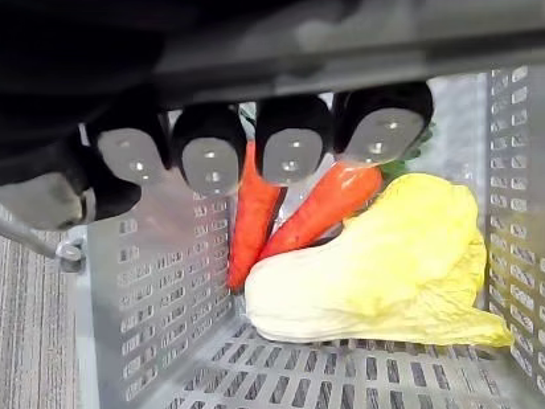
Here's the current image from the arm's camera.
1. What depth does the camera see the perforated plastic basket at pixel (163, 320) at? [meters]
About 0.268 m
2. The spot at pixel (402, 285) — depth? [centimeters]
About 31.9 cm
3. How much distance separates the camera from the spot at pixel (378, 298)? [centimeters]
About 31.8 cm
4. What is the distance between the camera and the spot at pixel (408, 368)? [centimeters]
About 28.9 cm
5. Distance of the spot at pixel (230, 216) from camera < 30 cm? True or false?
False
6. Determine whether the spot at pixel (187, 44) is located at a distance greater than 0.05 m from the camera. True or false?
True
